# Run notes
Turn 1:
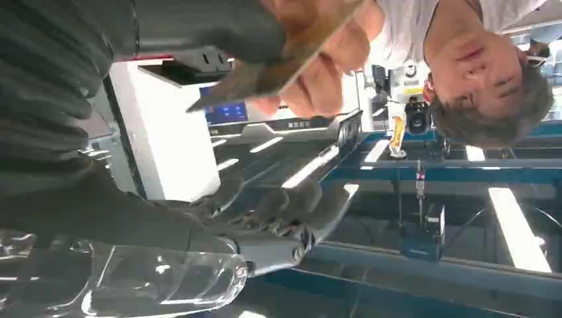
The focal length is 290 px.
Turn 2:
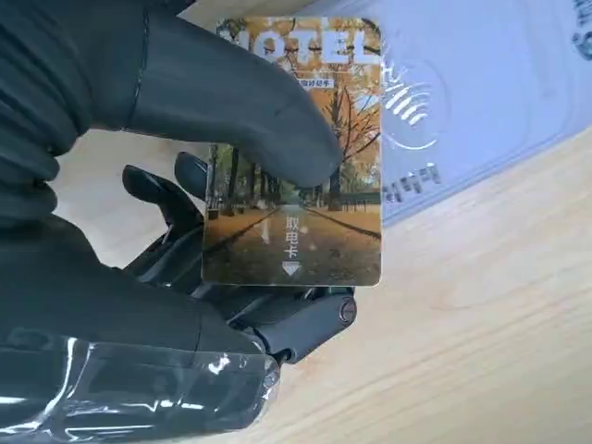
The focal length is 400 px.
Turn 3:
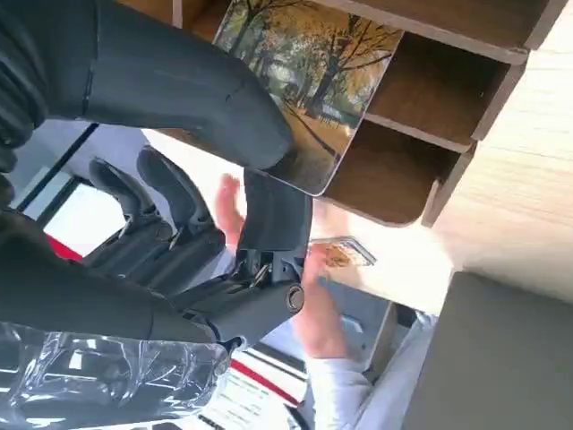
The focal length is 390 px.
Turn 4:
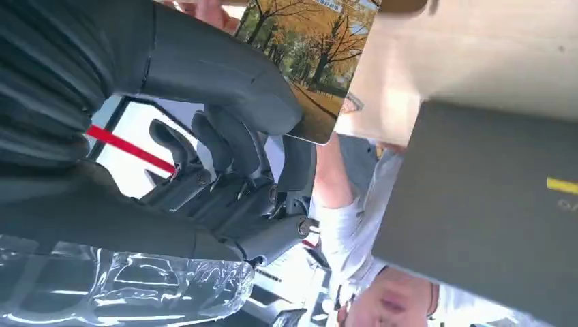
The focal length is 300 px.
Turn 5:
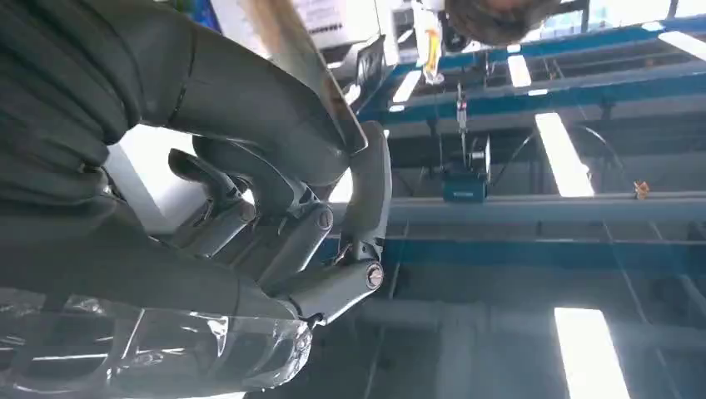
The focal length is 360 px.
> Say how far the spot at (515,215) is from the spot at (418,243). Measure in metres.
0.62 m
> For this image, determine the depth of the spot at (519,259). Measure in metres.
2.07 m
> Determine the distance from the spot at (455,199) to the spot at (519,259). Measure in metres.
0.50 m
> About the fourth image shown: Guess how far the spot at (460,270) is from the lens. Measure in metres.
0.27 m
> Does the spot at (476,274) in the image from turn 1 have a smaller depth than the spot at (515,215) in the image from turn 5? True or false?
true
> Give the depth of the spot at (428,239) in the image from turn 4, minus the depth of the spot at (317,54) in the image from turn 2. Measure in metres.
0.17 m
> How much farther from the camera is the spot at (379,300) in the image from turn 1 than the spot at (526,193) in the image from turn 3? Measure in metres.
1.78 m
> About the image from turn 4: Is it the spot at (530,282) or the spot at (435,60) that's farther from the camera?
the spot at (435,60)
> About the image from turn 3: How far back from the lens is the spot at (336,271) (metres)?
0.61 m
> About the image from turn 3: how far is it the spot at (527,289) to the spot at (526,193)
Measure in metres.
0.16 m
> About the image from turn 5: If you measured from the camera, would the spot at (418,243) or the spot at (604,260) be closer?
the spot at (604,260)
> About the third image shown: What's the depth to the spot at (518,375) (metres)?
0.33 m
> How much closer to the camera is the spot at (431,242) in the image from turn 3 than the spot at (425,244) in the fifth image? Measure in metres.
1.90 m
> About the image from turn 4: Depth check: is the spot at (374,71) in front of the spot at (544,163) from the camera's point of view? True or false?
false
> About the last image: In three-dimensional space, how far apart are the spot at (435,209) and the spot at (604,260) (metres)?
0.97 m
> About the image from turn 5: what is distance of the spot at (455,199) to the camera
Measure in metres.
2.15 m
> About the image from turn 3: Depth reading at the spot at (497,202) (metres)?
0.31 m
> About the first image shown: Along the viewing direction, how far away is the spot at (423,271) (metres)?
2.05 m
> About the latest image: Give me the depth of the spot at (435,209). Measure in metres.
2.37 m
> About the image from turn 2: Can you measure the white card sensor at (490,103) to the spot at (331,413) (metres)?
0.20 m
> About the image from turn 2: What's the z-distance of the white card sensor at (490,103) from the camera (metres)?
0.13 m
